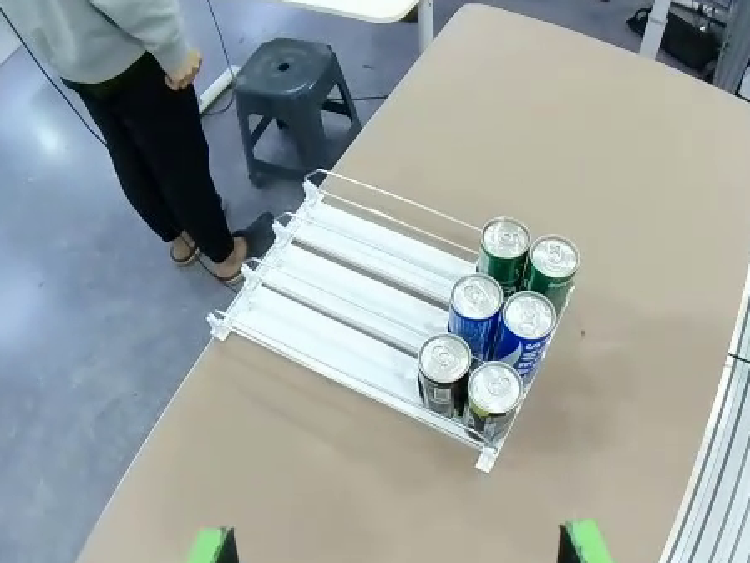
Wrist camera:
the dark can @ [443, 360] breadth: 5 centimeters.
